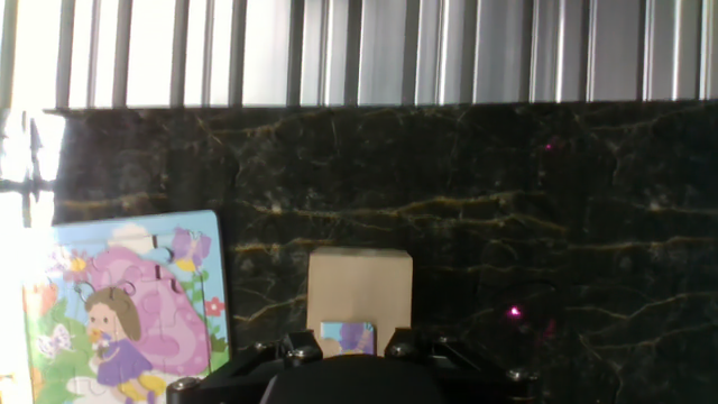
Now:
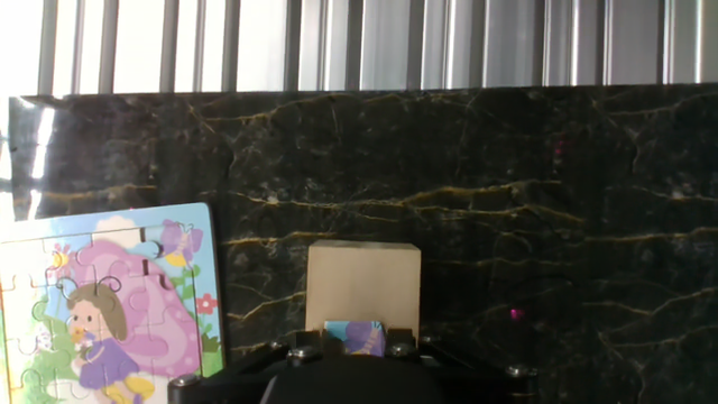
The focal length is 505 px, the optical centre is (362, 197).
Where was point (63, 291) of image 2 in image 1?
[81, 294]
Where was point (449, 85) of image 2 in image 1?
[441, 101]
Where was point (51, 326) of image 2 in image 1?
[70, 327]
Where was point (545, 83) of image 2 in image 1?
[532, 99]
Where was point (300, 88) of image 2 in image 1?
[301, 102]
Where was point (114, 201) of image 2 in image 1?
[129, 209]
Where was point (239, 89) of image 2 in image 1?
[245, 103]
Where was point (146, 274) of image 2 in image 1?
[158, 278]
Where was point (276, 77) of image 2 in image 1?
[279, 92]
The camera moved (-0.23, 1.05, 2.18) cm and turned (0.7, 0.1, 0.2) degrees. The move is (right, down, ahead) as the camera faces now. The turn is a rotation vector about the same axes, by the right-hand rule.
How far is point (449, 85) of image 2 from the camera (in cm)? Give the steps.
Match in image 1: (441, 101)
Lens distortion: small
Without the rotation = (441, 101) rotated by (-0.7, -0.1, -0.2) degrees = (440, 107)
Parallax in y = 107 - 85 = 22 px
Pixels from centre = 107 - 197 = -90 px
Depth = (focal length * move down - pixels from centre * move ahead) / parallax = (505 * 1.05 - (-90) * 2.18) / 22 = (530.25 - (-196.2)) / 22 = 726.45 / 22 = 33.0 cm
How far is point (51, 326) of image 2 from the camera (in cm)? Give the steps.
Match in image 1: (70, 327)
Lens distortion: small
Without the rotation = (70, 327) rotated by (-0.7, -0.1, -0.2) degrees = (68, 335)
Parallax in x = 68 - 51 = 17 px
Pixels from centre = 68 - 362 = -294 px
Depth = (focal length * move right - pixels from centre * move ahead) / parallax = (505 * (-0.23) - (-294) * 2.18) / 17 = (-116.15 - (-640.92)) / 17 = 524.77 / 17 = 30.9 cm
